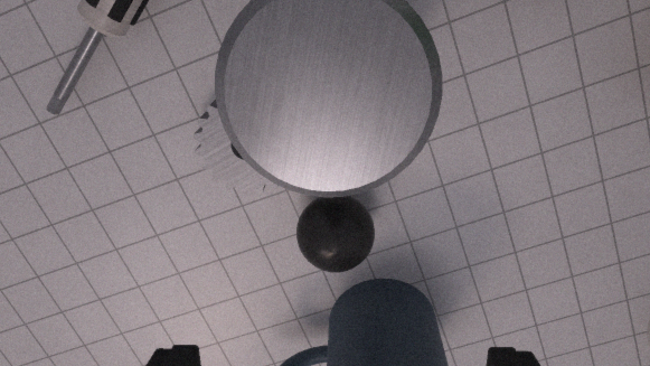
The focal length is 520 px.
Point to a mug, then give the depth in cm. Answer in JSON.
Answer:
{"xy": [377, 338], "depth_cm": 26.6}

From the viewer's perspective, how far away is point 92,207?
306 millimetres

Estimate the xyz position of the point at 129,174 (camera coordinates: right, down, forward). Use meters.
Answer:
(-0.112, -0.005, 0.297)

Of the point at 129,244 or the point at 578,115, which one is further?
the point at 129,244

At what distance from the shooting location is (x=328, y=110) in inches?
6.52

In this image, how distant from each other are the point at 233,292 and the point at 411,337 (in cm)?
11.7

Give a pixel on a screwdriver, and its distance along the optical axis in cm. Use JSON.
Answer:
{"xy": [103, 17], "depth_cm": 24.0}

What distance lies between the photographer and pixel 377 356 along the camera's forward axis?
25.4cm

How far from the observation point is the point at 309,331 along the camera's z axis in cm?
33.4

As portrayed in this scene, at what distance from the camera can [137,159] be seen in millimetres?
293

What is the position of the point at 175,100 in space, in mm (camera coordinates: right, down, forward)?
(-81, -45, 279)

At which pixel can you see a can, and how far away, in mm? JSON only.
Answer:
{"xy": [328, 85], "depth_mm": 163}

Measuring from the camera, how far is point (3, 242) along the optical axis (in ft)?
1.039

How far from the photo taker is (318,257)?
266 mm

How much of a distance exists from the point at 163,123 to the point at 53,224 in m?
0.097

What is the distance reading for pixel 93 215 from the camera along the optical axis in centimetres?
30.8

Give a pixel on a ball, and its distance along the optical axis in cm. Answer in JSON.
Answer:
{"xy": [335, 233], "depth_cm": 26.0}

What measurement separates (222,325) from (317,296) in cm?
6.6

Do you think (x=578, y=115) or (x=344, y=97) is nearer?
(x=344, y=97)

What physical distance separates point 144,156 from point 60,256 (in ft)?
0.294

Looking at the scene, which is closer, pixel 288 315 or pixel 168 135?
pixel 168 135
